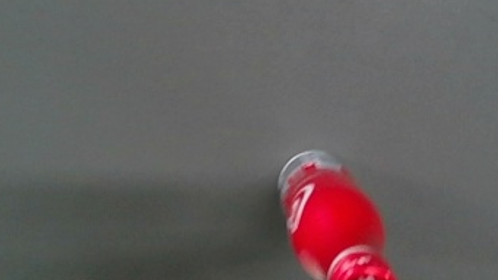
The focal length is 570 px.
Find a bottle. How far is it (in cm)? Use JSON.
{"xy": [333, 220], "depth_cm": 28.2}
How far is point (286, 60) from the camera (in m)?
0.399
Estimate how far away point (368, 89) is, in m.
0.407
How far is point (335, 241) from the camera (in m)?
0.268
